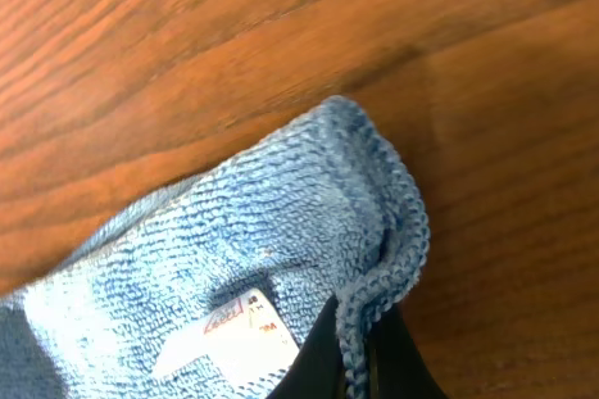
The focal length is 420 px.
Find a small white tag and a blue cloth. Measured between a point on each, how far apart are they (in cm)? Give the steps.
Small white tag: pixel (243, 338), depth ≈ 11.6 cm
Blue cloth: pixel (298, 223), depth ≈ 10.8 cm
Offset across the image ≈ 3.7 cm
Depth offset = 11.6 − 10.8 = 0.8 cm
Total distance = √(offset across the image² + depth offset²) = √(3.7² + 0.8²) = 3.8 cm
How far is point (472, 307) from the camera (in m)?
0.09
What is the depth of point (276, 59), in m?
0.11
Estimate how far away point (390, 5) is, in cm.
9.9
